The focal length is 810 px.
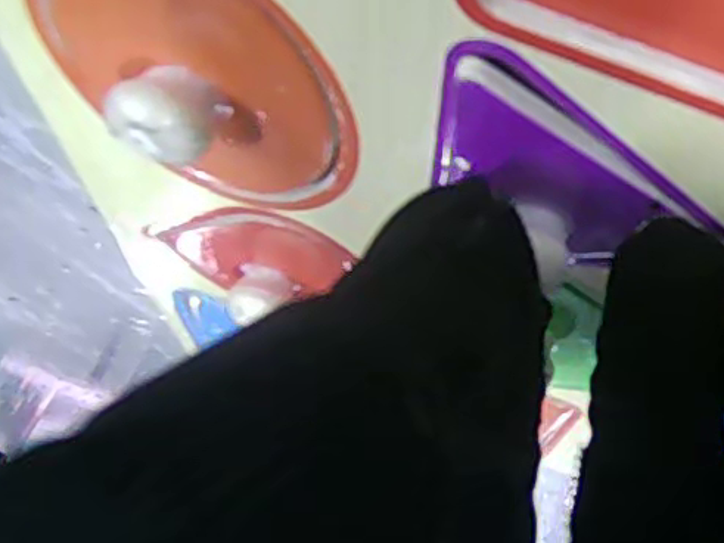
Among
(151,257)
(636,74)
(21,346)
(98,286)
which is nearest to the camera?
(636,74)

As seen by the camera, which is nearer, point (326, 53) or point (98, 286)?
point (326, 53)

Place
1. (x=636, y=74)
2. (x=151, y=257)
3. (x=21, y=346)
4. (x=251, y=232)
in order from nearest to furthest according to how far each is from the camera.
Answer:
1. (x=636, y=74)
2. (x=251, y=232)
3. (x=151, y=257)
4. (x=21, y=346)

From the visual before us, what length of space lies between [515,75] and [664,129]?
1.9 cm

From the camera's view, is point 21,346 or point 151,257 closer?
point 151,257

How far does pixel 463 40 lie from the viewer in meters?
0.096

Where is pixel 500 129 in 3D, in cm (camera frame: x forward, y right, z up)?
(10.7, 1.9, 1.9)

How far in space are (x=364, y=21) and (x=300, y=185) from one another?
44mm

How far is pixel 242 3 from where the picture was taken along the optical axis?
10.6cm

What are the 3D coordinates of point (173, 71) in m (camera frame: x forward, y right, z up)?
(0.122, -0.024, 0.027)

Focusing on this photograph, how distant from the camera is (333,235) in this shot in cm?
15.0

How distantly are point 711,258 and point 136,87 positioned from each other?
0.267 ft

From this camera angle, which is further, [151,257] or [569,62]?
[151,257]

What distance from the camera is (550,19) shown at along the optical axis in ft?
0.290

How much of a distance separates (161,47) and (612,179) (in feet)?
0.208

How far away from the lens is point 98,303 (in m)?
0.251

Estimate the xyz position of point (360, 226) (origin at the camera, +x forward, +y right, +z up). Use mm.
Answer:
(144, 1, 8)

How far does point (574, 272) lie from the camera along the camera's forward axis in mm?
131

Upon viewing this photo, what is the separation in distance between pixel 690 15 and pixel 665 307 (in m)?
0.042

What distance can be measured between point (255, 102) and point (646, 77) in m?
0.057

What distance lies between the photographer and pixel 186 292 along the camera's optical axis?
0.205m

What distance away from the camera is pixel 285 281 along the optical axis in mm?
175

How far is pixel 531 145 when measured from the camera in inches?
4.22
